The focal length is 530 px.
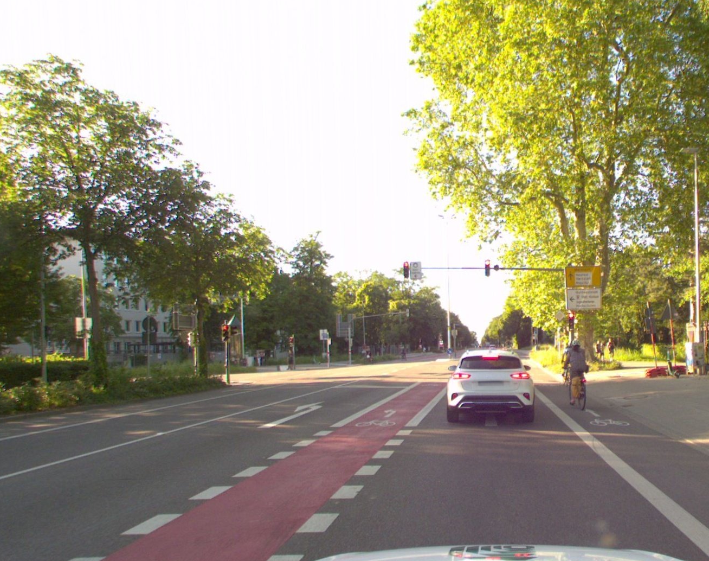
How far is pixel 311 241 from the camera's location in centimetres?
7154

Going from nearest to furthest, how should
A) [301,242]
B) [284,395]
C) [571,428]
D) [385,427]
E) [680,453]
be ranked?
[680,453], [571,428], [385,427], [284,395], [301,242]

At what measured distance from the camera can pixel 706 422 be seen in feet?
27.7

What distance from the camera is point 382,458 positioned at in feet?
23.7

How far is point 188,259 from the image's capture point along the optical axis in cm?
2612

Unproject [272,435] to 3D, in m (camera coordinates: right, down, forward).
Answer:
(-1.34, 2.70, 9.56)

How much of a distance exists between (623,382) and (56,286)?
25133mm

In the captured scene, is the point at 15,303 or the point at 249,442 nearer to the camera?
the point at 249,442

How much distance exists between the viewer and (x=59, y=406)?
1843 centimetres

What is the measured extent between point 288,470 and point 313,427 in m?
3.81

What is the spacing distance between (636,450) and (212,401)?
48.0ft

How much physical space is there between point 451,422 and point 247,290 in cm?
1623

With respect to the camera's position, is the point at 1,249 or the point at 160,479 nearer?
the point at 160,479

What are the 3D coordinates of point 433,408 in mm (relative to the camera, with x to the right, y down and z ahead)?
(2039, 3193, 12974)

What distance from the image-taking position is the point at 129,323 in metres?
88.0

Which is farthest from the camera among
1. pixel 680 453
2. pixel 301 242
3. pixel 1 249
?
pixel 301 242

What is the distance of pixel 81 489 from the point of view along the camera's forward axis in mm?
6666

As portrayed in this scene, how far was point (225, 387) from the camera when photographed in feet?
89.5

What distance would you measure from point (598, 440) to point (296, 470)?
464 cm

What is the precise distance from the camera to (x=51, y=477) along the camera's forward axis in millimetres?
7458

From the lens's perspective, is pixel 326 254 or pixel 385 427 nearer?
pixel 385 427

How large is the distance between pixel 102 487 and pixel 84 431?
6.43 m

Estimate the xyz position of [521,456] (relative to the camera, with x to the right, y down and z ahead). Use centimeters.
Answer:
(231, 241, 682)
